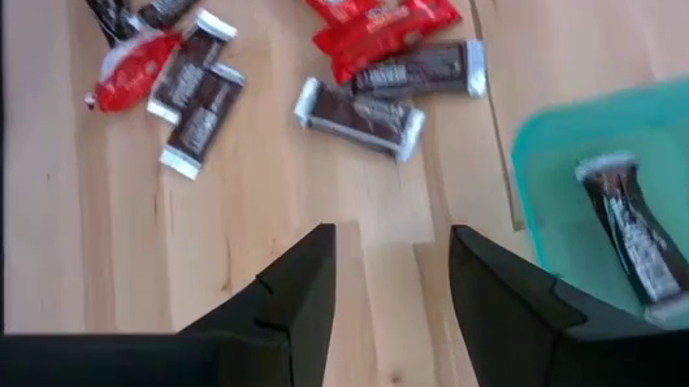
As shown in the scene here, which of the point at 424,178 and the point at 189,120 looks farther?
the point at 189,120

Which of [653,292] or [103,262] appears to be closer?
[653,292]

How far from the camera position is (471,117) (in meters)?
0.24

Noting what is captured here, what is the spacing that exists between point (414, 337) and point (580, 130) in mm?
141

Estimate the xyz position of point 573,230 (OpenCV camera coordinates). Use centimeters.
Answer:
(12.3, 2.0, 22.1)

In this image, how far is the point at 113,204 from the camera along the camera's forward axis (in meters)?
0.30

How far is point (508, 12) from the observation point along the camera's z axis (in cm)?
24.0

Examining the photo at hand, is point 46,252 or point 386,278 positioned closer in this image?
point 386,278

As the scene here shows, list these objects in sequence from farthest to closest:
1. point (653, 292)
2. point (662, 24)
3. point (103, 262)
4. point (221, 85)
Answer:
point (103, 262), point (221, 85), point (662, 24), point (653, 292)

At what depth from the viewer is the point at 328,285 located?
0.09m

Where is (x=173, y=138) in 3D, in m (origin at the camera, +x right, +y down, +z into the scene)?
(-0.114, -0.037, 0.285)

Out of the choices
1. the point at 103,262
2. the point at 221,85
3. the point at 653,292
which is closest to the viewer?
the point at 653,292

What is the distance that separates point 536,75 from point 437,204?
9.3 cm

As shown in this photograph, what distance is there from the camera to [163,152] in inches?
11.64

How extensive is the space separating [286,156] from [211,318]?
0.21m

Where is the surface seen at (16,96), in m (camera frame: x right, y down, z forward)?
(-0.257, -0.076, 0.336)

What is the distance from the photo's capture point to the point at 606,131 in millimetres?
214

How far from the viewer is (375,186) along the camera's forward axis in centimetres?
25.4

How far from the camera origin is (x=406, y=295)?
0.799 feet

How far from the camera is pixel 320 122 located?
0.831ft

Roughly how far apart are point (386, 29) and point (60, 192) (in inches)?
10.34

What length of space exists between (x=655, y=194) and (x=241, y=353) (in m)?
0.24

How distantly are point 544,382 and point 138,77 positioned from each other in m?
0.30
